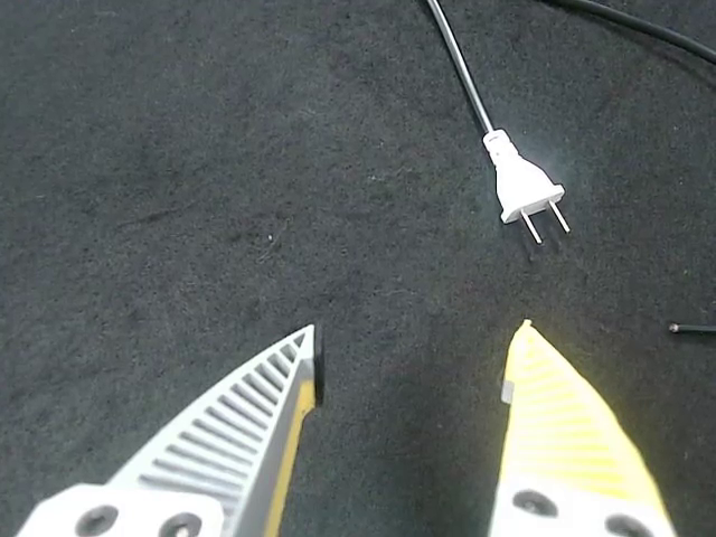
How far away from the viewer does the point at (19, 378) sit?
0.179 metres
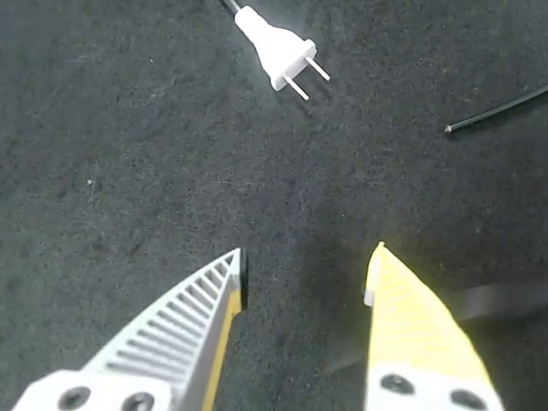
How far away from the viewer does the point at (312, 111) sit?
0.175 metres
